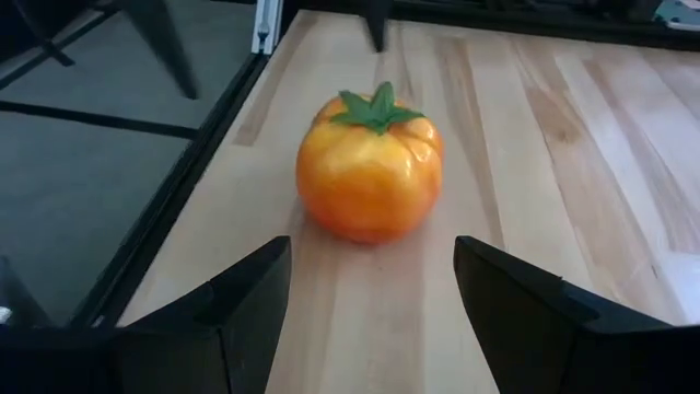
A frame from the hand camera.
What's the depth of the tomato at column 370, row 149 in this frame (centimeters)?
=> About 16.1 cm
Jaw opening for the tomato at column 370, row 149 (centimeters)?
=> About 7.5 cm
